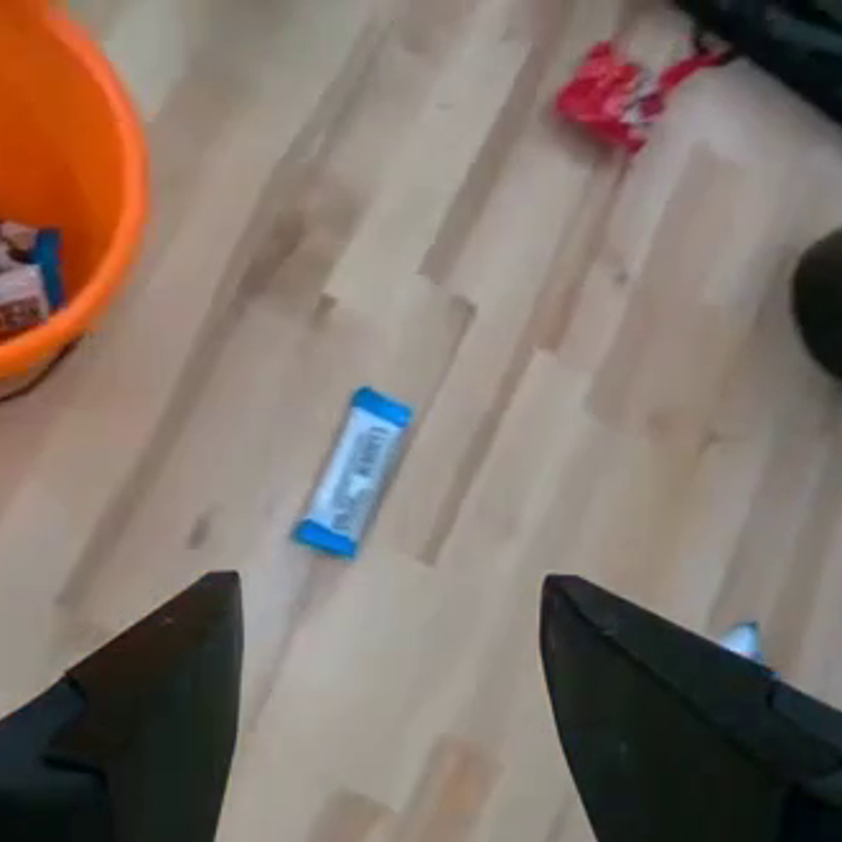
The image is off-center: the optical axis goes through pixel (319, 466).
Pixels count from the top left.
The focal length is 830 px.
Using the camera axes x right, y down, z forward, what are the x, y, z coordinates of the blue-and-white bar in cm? (1.8, 0.3, 45.8)
